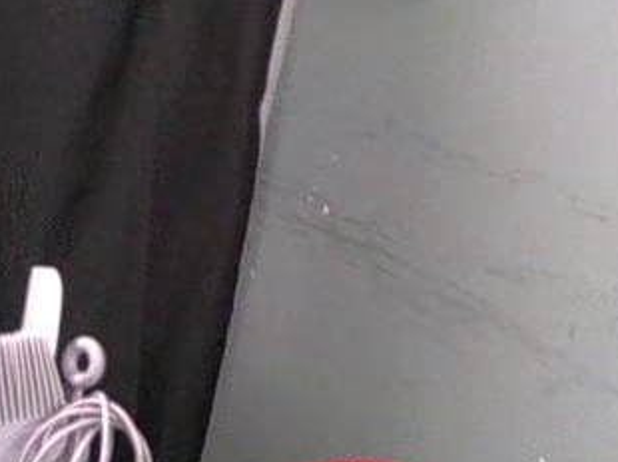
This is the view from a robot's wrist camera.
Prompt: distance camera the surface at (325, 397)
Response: I'd say 906 mm.

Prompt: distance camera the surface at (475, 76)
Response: I'd say 762 mm.

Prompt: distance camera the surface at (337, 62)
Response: I'd say 869 mm.

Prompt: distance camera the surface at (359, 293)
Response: I'd say 866 mm.

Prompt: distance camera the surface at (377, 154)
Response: I'd say 841 mm.

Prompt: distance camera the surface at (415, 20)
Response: I'd say 803 mm.

